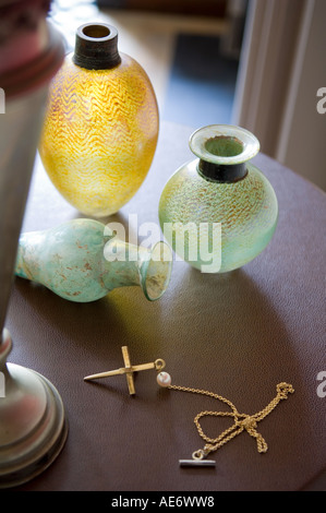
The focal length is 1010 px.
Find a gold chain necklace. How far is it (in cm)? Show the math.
Location: (234, 414)
Edges: (86, 377), (267, 446)
Apparent span = √((267 - 86)² + (446 - 377)²) = 194 px
Physical span ≈ 12.4 cm
Depth = focal length × physical span / apparent span = 1010 × 12.4 / 194 = 64.6 cm
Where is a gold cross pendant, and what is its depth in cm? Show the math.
Location: (128, 370)
Edges: (84, 379), (165, 362)
Apparent span = √((165 - 84)² + (379 - 362)²) = 83 px
Physical span ≈ 5.4 cm
Depth = focal length × physical span / apparent span = 1010 × 5.4 / 83 = 65.7 cm
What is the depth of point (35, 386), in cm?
63.5
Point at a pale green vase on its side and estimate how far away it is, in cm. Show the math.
Location: (92, 262)
Edges: (17, 253), (170, 271)
Apparent span = √((170 - 17)² + (271 - 253)²) = 154 px
Physical span ≈ 10.4 cm
Depth = focal length × physical span / apparent span = 1010 × 10.4 / 154 = 68.2 cm
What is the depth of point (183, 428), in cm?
64.4
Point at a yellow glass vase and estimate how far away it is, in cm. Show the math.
Location: (98, 123)
Edges: (96, 215), (103, 25)
Apparent span = √((103 - 96)² + (215 - 25)²) = 190 px
Physical span ≈ 13.5 cm
Depth = focal length × physical span / apparent span = 1010 × 13.5 / 190 = 71.8 cm
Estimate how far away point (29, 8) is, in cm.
48.4
